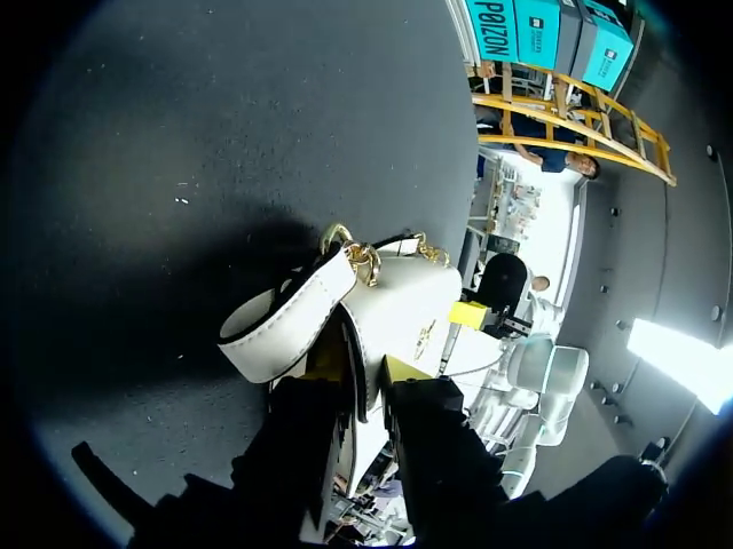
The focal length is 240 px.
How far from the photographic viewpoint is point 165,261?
61 millimetres

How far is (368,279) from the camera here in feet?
0.414

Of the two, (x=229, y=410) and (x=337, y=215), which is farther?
(x=337, y=215)

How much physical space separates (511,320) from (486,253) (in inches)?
182.36

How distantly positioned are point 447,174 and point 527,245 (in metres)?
4.865

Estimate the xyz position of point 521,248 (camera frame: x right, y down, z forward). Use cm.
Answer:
(311.0, -47.5, 412.5)

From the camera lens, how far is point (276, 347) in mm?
70

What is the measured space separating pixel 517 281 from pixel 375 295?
261 millimetres

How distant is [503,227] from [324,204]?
5115 millimetres

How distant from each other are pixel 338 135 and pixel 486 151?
17.275 ft

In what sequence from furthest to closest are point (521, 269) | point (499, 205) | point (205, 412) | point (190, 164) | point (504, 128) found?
point (499, 205), point (504, 128), point (521, 269), point (205, 412), point (190, 164)

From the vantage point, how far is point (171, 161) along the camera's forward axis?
53 mm

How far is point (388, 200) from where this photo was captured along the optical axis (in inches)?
7.53

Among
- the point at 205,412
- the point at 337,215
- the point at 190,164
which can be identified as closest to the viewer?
the point at 190,164

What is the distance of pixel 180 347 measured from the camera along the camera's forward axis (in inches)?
2.75

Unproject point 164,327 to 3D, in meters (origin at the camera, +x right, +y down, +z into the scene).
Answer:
(-0.072, 0.020, 0.063)

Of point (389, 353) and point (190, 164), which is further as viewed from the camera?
point (389, 353)

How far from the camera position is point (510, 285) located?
0.950 ft

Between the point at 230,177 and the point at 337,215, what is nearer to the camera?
the point at 230,177

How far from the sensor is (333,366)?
9.3 centimetres

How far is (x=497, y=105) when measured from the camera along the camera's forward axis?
996mm

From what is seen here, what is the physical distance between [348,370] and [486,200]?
5146 millimetres

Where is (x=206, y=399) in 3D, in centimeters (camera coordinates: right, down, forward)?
(-7.4, 5.9, 8.3)
